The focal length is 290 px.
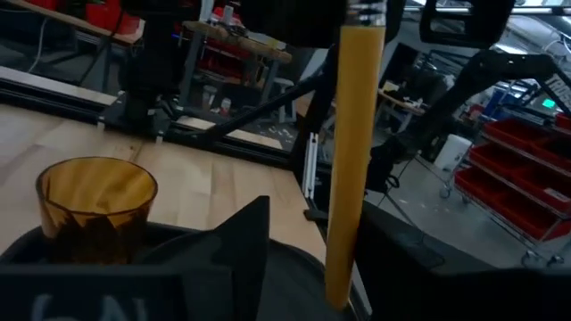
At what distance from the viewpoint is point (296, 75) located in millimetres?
2709

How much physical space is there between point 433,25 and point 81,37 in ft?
12.69

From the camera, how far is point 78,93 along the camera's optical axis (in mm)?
652

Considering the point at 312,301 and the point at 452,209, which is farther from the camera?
the point at 452,209

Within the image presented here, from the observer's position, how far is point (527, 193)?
276.5cm

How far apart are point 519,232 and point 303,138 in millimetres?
3231

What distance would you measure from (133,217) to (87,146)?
0.34m

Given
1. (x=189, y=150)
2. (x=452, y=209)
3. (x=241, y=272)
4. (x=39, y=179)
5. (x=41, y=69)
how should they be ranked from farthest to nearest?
1. (x=452, y=209)
2. (x=41, y=69)
3. (x=189, y=150)
4. (x=39, y=179)
5. (x=241, y=272)

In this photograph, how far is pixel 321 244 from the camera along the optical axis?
49.8 centimetres

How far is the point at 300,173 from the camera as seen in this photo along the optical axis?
703mm

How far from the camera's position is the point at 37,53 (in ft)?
7.38

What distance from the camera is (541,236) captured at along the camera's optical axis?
8.527ft

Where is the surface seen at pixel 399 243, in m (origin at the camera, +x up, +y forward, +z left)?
(-0.020, 0.071, -0.027)

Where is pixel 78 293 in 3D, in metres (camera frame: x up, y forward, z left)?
(-0.015, 0.034, 0.025)

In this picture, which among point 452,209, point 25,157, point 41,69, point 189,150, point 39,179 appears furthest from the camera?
point 452,209

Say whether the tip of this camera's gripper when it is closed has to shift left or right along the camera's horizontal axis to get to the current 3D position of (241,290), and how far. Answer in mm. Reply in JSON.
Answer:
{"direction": "left", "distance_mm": 20}

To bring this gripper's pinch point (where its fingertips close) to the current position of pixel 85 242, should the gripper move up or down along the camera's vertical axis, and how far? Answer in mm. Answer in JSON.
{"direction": "down", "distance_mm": 47}

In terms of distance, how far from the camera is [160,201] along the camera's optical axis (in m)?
0.44

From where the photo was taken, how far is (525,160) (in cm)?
289.6

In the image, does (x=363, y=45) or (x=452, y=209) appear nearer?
(x=363, y=45)

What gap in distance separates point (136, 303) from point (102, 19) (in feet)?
7.67

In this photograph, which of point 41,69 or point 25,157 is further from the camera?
point 41,69

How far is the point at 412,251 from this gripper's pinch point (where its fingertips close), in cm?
4.7

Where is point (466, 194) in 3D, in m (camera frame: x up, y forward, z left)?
(-0.371, 3.397, -2.115)

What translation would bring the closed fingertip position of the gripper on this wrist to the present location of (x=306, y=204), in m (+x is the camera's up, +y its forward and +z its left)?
(-0.067, 0.499, -0.029)

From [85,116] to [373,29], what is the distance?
26.10 inches

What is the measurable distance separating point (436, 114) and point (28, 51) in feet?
9.56
